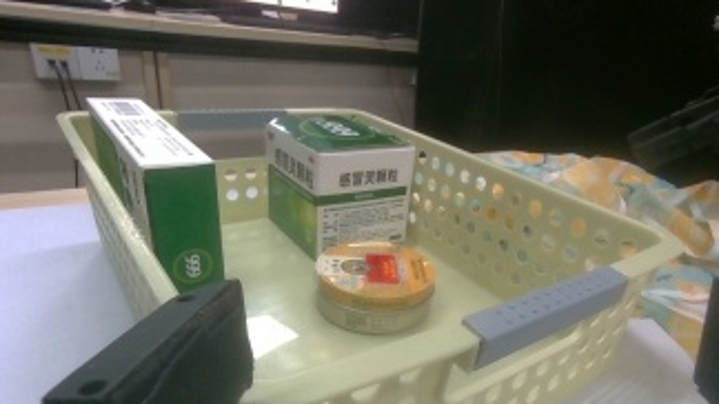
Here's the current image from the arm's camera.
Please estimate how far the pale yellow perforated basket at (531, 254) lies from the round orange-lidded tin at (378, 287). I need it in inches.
That's roughly 3.7 in.
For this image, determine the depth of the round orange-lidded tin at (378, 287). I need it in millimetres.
I'd estimate 263 mm.
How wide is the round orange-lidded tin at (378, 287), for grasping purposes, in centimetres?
Around 6.4 cm, I'd say.
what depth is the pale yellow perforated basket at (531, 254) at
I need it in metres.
I'd estimate 0.287 m.
